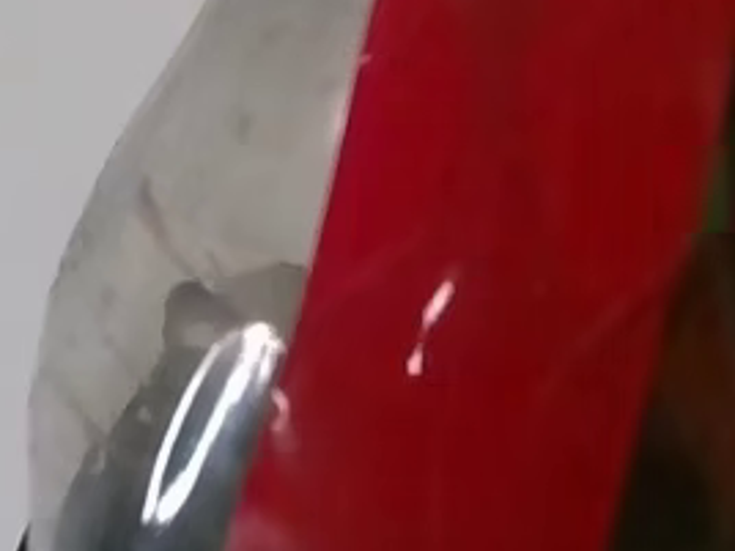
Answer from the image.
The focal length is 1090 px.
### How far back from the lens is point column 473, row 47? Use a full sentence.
The distance from the camera to point column 473, row 47 is 0.080 m.

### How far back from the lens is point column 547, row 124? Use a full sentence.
The distance from the camera to point column 547, row 124 is 0.077 m.

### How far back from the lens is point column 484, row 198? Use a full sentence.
The distance from the camera to point column 484, row 198 is 0.070 m.

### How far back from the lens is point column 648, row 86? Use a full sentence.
The distance from the camera to point column 648, row 86 is 0.087 m.

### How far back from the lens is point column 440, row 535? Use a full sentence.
The distance from the camera to point column 440, row 535 is 0.057 m.

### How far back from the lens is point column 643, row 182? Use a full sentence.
The distance from the camera to point column 643, row 182 is 0.078 m.

